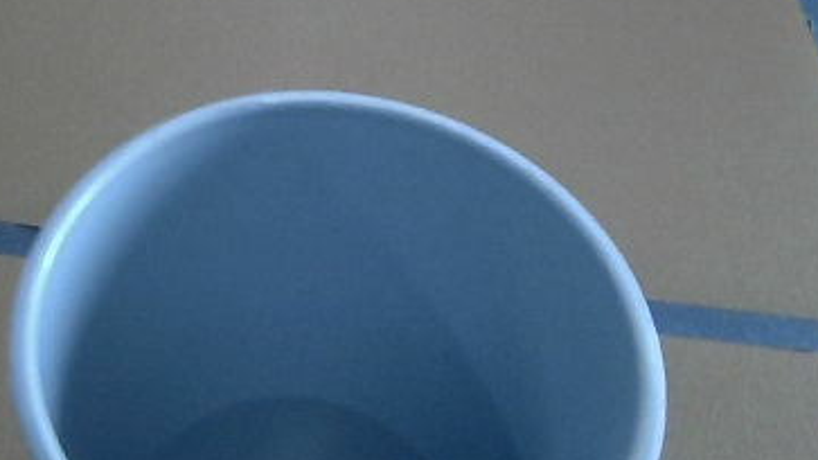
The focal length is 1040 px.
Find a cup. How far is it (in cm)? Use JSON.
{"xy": [341, 366], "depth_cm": 18.8}
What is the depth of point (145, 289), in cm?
16.0
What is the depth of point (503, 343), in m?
0.161
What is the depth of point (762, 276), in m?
0.275
